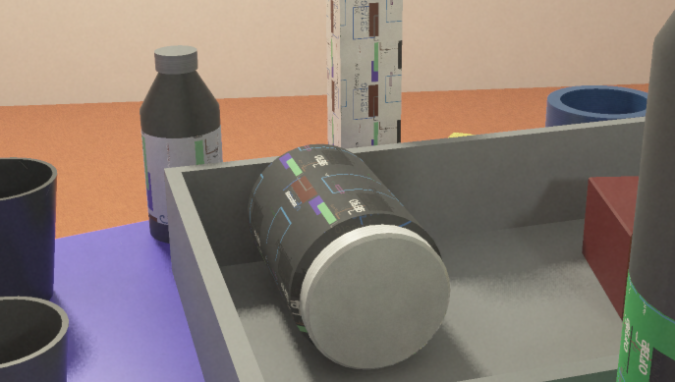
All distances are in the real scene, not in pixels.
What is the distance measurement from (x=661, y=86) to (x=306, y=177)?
1.065ft

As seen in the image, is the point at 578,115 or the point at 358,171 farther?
the point at 578,115

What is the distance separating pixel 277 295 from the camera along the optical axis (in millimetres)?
644

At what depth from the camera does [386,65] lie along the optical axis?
2.490 feet

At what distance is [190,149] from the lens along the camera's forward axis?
0.696 m

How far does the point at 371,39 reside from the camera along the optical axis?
74.8cm

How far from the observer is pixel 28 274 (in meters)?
0.619

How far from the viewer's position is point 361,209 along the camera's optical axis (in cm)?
54.5

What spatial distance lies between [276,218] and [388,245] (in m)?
0.090

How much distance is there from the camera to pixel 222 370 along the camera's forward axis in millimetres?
473

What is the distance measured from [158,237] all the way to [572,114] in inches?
14.21

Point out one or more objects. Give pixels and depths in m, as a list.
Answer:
- cup [1,228]: 0.595 m
- box [364,49]: 0.749 m
- bottle [176,127]: 0.689 m
- jar [348,257]: 0.522 m

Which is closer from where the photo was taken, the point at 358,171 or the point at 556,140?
the point at 358,171

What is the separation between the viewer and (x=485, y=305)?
0.628m

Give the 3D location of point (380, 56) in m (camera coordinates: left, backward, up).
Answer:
(-0.033, -0.755, 0.102)

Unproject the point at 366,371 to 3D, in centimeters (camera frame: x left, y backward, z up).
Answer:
(-1.6, -55.9, -10.1)

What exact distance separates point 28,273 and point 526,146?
13.82 inches

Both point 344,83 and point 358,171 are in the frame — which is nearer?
point 358,171
